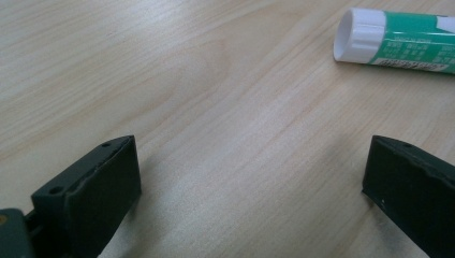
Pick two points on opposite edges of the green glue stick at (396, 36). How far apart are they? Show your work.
Physical size ≈ 2.4 cm
Opposite edges: (393, 65), (399, 13)
Size in the image = √((399 - 393)² + (65 - 13)²) = 52 px
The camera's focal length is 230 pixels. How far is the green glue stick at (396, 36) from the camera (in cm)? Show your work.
Depth = focal length · physical size / size in the image = 230 · 2.4 / 52 = 10.6 cm
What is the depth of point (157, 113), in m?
0.115
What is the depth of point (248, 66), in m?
0.129
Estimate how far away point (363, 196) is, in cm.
9.8
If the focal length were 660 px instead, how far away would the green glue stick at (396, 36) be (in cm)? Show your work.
Depth = focal length · physical size / size in the image = 660 · 2.4 / 52 = 30.5 cm
